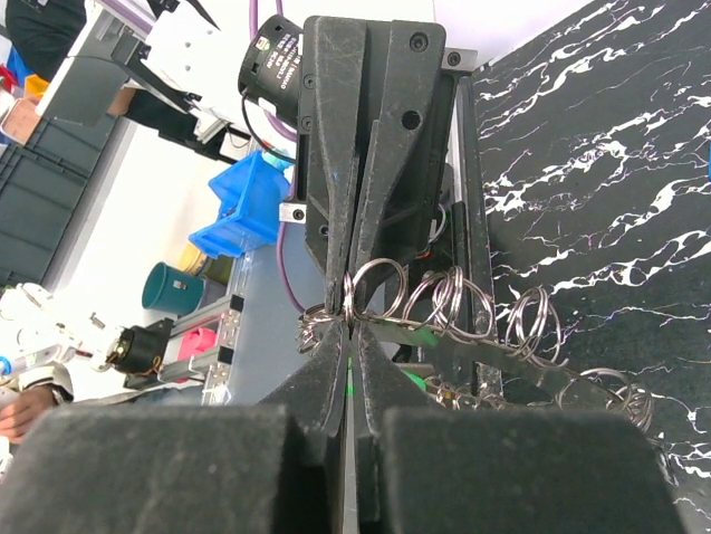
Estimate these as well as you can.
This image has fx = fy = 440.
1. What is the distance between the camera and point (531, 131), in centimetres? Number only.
53.6
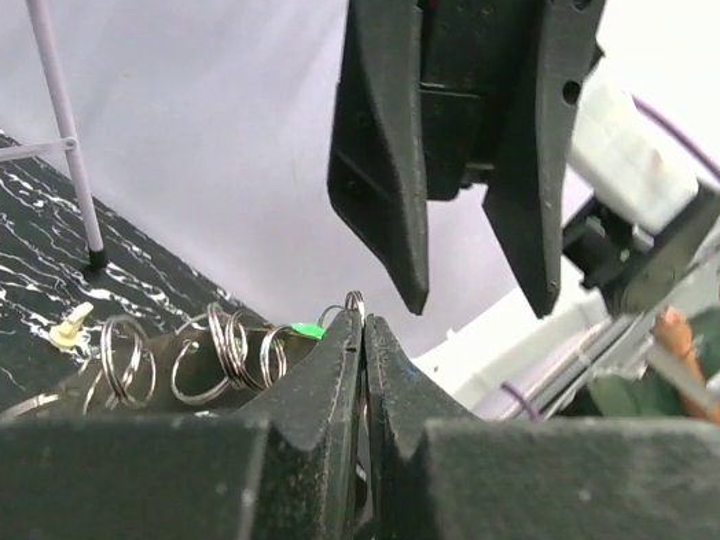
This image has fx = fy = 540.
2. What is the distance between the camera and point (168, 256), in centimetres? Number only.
73.0
